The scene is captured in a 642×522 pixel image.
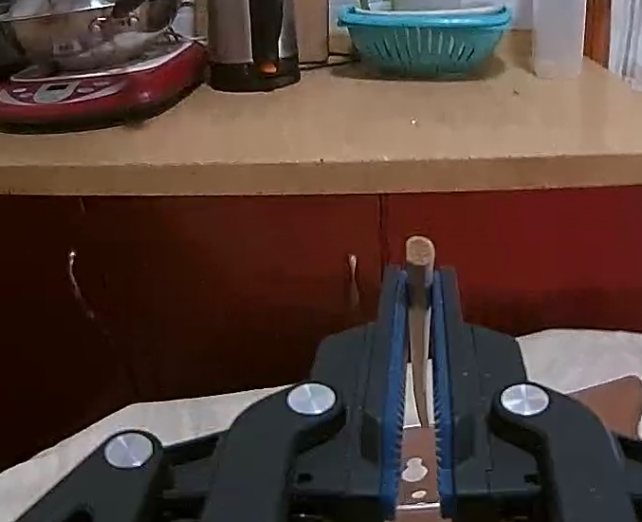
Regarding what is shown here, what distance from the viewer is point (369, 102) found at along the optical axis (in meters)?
0.77

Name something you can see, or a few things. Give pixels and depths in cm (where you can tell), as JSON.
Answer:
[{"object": "teal colander", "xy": [422, 38], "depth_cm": 80.5}, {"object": "kettle", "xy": [251, 14], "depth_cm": 79.7}, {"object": "wooden chopstick", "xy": [419, 346]}, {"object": "wooden counter", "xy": [308, 138], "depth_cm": 65.6}]

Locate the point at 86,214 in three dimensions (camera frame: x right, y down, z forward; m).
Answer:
(-0.285, -0.045, 0.670)

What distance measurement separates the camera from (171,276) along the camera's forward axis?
0.70 meters

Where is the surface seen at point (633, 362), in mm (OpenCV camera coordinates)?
(321, 120, 550)

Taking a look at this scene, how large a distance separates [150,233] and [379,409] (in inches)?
24.72

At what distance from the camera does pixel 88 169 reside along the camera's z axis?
629mm

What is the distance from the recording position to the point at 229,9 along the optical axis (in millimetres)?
807

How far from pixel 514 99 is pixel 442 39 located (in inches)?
5.73

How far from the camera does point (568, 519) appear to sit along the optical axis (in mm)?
57

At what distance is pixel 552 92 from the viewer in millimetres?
778

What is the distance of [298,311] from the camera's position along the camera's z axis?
70.8 cm

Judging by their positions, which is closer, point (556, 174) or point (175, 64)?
point (556, 174)

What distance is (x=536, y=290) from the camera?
67.3cm

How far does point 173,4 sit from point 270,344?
0.53 metres

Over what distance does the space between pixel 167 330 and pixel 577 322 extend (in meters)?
0.52

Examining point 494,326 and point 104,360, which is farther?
point 104,360

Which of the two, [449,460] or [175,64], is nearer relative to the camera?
[449,460]
